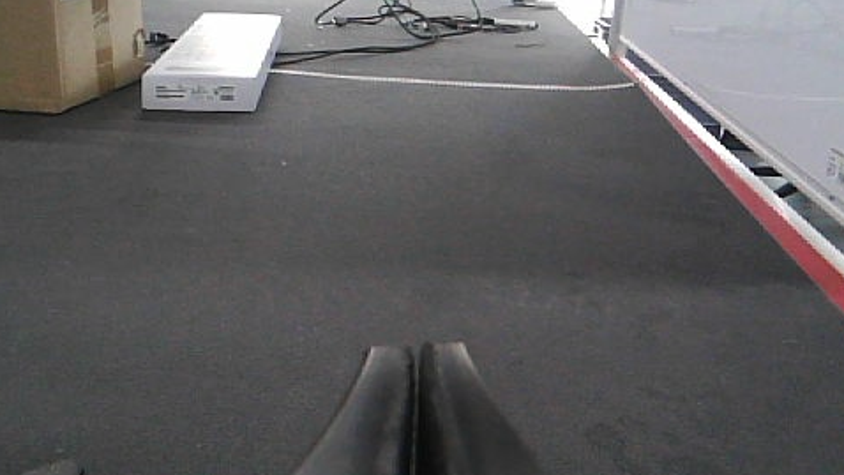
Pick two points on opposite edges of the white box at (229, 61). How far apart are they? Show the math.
True span ≈ 15.3 cm
Edges: (158, 61), (271, 61)
Span in pixels = 271 − 158 = 113 px
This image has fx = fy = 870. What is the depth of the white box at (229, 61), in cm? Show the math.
Depth = focal length × true span ÷ span in pixels = 870 × 15.3 ÷ 113 = 117.8 cm
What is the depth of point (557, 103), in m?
1.252
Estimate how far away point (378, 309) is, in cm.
59.7
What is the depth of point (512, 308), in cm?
60.8
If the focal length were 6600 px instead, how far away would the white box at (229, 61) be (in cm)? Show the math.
Depth = focal length × true span ÷ span in pixels = 6600 × 15.3 ÷ 113 = 893.6 cm
